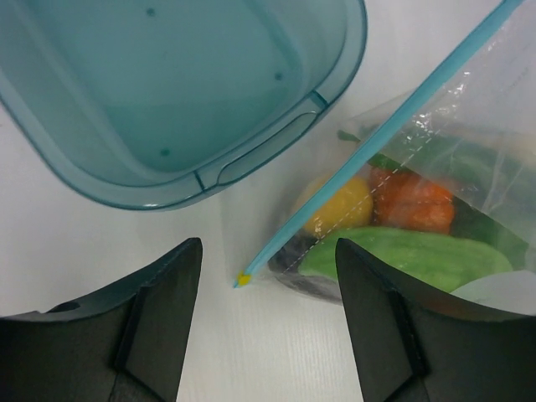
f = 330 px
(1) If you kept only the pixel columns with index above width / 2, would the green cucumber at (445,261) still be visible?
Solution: Yes.
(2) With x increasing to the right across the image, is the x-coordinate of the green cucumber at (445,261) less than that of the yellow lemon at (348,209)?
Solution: No.
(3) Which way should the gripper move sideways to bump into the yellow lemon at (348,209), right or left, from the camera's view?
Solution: Right.
